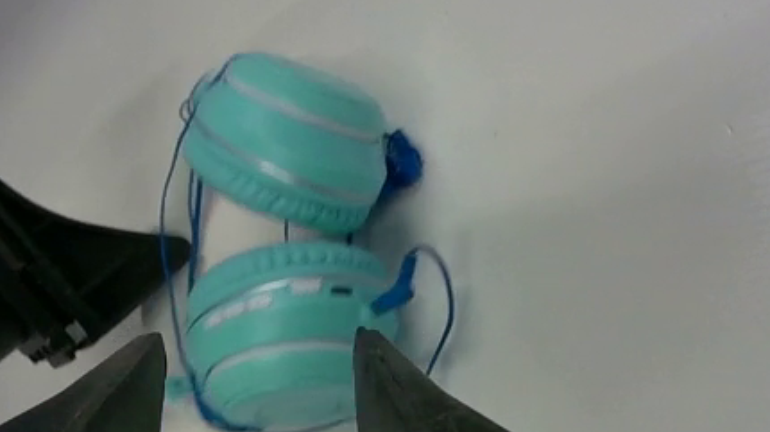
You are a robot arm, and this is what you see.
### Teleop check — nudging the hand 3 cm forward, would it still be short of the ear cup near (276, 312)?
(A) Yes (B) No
(A)

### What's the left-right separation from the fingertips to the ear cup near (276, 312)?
right: 0.3 cm

